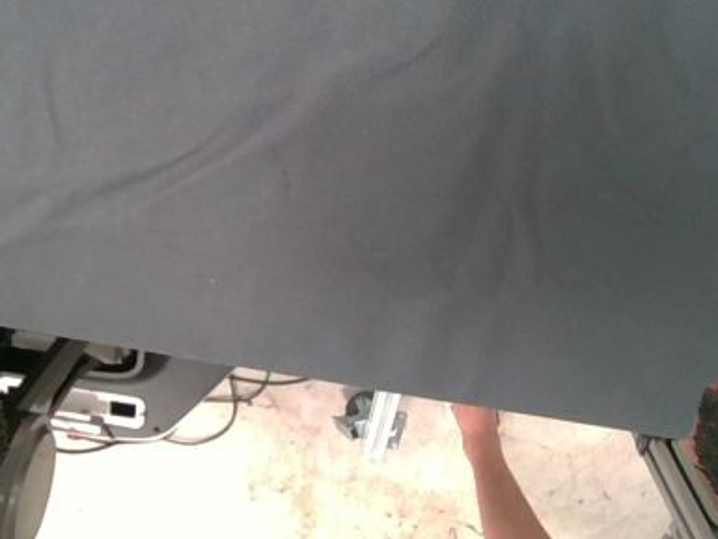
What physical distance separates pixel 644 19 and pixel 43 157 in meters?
0.198

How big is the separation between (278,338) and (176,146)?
86 mm

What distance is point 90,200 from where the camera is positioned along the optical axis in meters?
0.245

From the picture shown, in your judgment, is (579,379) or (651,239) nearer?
(651,239)

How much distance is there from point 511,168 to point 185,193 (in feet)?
0.366

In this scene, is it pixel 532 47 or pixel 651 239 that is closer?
pixel 532 47

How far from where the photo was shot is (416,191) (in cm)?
25.0

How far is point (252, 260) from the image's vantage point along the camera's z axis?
261 mm

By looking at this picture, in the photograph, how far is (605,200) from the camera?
0.256 m

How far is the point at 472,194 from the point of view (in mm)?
252

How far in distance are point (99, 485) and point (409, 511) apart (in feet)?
2.361

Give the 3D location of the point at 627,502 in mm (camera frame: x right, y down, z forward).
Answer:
(611, 534, 1727)

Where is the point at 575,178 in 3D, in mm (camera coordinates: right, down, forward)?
(73, -31, 251)

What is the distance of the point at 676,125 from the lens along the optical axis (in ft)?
0.797

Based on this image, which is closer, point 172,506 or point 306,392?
point 306,392

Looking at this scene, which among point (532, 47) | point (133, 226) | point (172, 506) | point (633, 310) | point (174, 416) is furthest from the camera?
point (172, 506)

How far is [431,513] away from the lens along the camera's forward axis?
1.710 metres

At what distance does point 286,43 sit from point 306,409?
137.0cm

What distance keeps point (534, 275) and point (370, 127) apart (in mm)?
84

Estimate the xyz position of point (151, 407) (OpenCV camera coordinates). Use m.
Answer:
(-0.305, 0.203, 1.042)

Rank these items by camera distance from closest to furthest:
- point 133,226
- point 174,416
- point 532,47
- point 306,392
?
point 532,47 → point 133,226 → point 174,416 → point 306,392

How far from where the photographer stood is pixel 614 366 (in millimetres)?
294

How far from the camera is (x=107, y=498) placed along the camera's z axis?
1.649 meters
